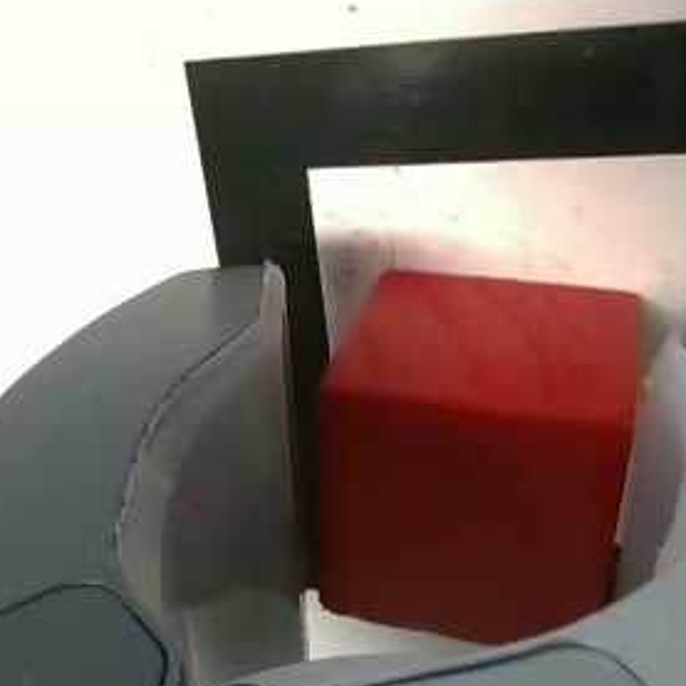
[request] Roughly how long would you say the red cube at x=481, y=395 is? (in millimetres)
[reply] Estimated 54 mm.
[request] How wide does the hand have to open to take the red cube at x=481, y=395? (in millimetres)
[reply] I'd put it at 38 mm.
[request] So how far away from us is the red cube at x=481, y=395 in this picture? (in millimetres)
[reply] Roughly 124 mm from the viewpoint.
